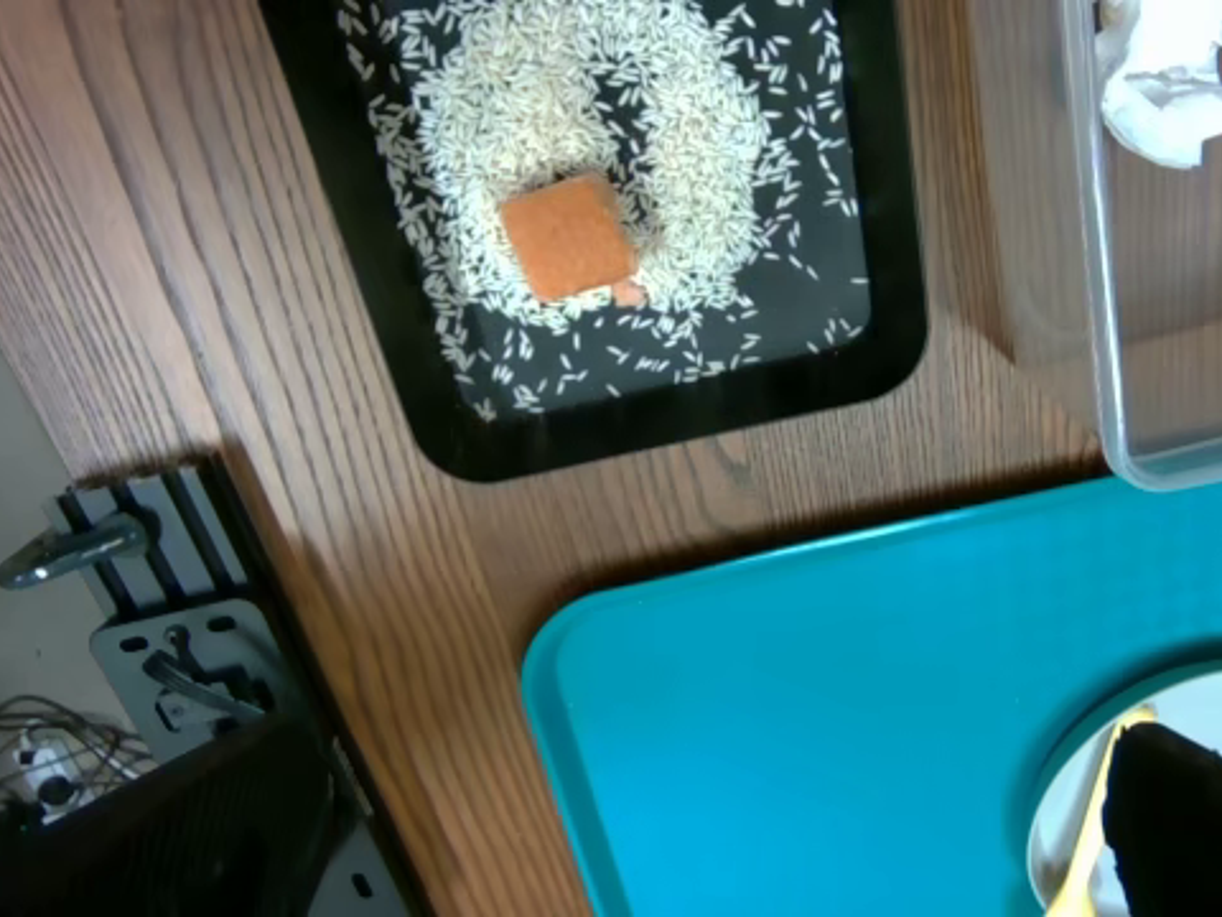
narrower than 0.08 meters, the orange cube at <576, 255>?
Yes.
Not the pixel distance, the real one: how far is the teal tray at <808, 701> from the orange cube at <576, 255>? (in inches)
9.2 inches.
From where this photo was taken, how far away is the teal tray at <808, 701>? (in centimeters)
39.3 centimeters.
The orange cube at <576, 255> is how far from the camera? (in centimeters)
28.4 centimeters.
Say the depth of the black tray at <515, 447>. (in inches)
12.8 inches.
